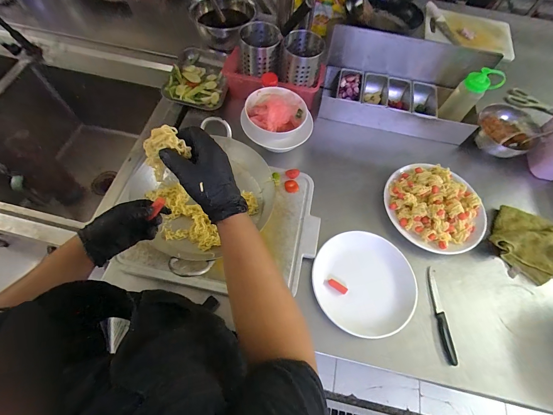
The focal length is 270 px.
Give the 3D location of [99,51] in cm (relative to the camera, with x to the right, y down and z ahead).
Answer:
(-68.3, -60.0, 104.1)

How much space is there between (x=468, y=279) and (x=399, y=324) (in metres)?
0.233

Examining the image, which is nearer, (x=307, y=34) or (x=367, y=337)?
(x=367, y=337)

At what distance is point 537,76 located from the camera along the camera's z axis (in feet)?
3.579

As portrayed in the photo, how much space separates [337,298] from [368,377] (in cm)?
90.9

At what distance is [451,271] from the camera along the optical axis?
2.186 feet

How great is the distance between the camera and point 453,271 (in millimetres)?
666

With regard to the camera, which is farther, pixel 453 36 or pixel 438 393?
pixel 438 393

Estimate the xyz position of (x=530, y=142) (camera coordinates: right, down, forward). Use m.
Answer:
(0.739, -0.189, 0.786)

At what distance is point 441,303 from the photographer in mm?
627

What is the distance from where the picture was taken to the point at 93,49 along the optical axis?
104.7 centimetres

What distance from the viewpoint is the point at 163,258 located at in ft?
2.020

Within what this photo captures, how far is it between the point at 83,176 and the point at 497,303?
178.3 cm

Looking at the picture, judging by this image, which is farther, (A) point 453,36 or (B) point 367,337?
(A) point 453,36

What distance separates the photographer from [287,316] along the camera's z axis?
1.080 feet

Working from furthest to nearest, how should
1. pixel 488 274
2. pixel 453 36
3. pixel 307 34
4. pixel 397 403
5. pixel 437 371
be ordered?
pixel 397 403 > pixel 453 36 > pixel 307 34 > pixel 488 274 > pixel 437 371

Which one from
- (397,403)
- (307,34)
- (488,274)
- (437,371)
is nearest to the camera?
(437,371)

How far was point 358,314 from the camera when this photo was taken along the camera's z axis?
1.947 ft

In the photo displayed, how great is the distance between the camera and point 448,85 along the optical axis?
855 millimetres

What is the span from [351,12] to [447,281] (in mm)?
1066

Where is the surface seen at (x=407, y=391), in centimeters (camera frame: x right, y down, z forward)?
(59.9, 84.4, 124.1)

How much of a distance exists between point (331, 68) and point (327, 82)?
0.059 m

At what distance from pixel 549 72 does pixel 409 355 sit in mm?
1271
